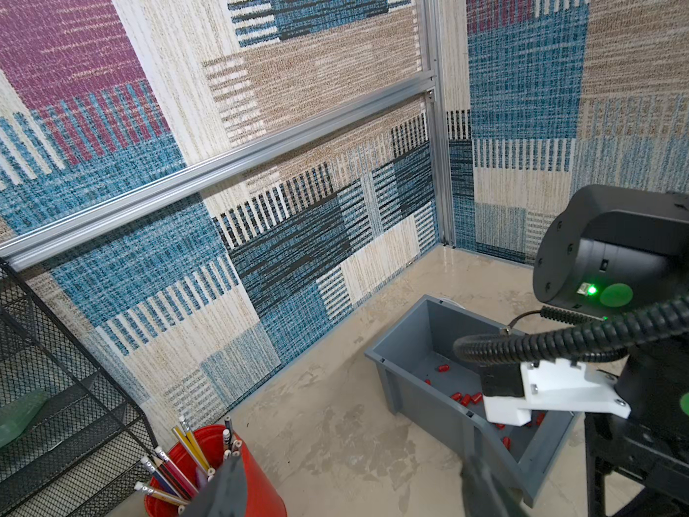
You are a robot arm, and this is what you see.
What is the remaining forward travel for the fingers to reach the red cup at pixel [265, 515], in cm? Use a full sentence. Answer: Ignoring sideways offset, the red cup at pixel [265, 515] is ahead of the fingertips along the approach axis by 17.1 cm.
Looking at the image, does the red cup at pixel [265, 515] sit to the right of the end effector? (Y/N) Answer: N
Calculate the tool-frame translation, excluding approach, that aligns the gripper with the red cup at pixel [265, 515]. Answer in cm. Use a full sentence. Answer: The sideways and vertical offset from the gripper's axis to the red cup at pixel [265, 515] is 10.7 cm to the left and 31.2 cm down.
